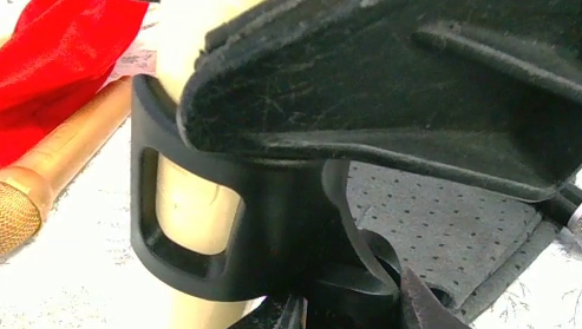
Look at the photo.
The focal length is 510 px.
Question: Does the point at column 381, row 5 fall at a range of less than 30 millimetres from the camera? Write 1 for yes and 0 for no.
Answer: 0

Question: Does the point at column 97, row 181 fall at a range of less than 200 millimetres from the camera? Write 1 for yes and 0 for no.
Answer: 0

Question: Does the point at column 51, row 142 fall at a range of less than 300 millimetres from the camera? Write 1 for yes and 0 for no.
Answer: 0

